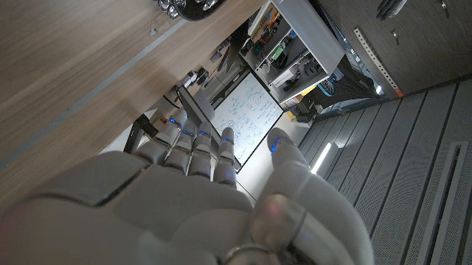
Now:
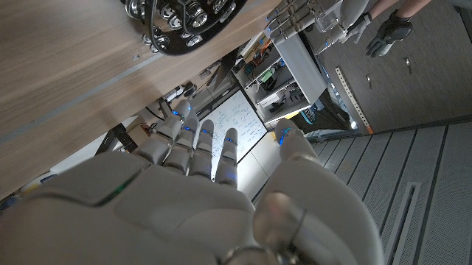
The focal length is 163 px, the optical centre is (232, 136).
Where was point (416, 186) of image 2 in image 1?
[461, 146]
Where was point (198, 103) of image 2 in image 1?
[210, 93]
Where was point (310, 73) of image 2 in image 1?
[325, 40]
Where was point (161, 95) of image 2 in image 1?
[177, 81]
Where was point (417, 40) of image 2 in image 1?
out of view
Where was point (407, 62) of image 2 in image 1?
[443, 4]
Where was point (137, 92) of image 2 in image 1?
[156, 76]
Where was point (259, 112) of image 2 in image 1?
[273, 92]
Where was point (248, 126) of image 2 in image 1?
[263, 108]
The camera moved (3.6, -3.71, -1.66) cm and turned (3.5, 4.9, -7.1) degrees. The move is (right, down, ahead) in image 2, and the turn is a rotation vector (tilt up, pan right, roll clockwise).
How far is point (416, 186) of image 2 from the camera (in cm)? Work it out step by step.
In image 1: (461, 146)
Lens distortion: small
With the camera's turn undone = (461, 146) rotated by (-3.5, -4.9, 7.1) degrees = (423, 179)
Disparity in x = 423 - 416 = 7 px, too small to triangulate
Depth ≈ 125.1 cm
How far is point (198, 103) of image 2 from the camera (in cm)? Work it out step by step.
In image 1: (210, 93)
Lens distortion: small
With the camera's turn undone = (210, 93) rotated by (-3.5, -4.9, 7.1) degrees = (201, 100)
Disparity in x = 201 - 198 = 3 px, too small to triangulate
Depth ≈ 210.7 cm
